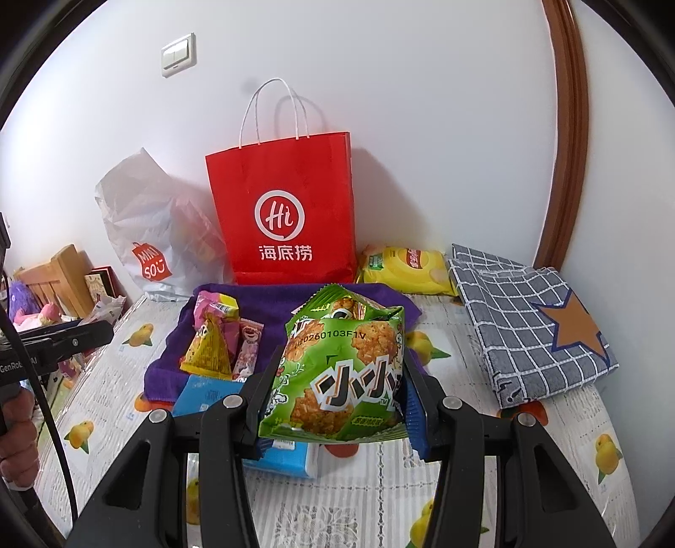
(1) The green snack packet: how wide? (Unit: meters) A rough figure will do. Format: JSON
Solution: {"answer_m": 0.04}
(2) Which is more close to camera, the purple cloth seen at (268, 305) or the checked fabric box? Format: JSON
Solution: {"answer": "checked fabric box"}
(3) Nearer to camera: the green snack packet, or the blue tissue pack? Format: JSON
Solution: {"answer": "green snack packet"}
